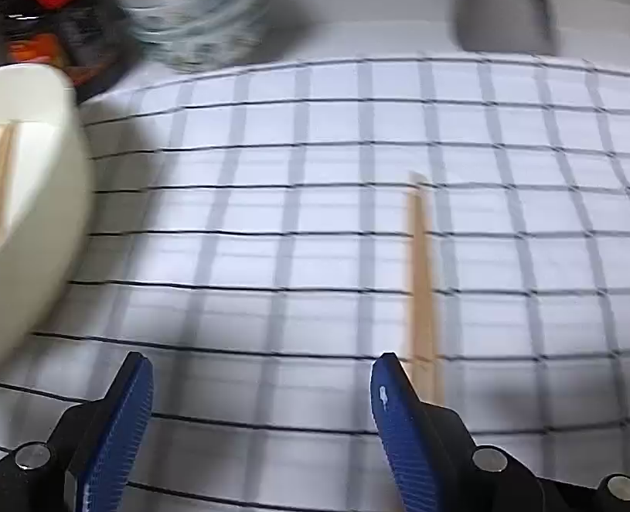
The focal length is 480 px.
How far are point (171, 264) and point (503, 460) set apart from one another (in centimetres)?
23.8

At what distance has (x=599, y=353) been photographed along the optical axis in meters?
0.221

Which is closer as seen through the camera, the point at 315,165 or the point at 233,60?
the point at 315,165

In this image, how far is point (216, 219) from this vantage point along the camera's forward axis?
11.69 inches

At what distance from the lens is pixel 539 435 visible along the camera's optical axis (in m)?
0.202

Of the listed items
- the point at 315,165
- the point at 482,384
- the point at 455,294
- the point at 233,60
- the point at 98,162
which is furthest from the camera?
the point at 233,60

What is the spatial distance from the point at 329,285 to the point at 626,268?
0.183 m

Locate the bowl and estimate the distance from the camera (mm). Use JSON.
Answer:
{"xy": [42, 223], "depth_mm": 229}

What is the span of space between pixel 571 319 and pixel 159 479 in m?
0.230

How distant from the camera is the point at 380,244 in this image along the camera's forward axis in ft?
0.898

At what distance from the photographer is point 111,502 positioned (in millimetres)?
75

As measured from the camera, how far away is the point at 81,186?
0.277 metres

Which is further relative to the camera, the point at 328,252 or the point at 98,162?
the point at 98,162

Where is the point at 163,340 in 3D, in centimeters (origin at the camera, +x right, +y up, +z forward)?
(-8.2, -4.7, 25.0)

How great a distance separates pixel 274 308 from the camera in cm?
25.6

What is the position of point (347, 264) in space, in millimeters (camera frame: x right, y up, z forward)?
(18, -5, 269)

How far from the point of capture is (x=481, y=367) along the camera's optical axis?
8.89 inches

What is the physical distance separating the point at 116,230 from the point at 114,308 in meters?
0.063
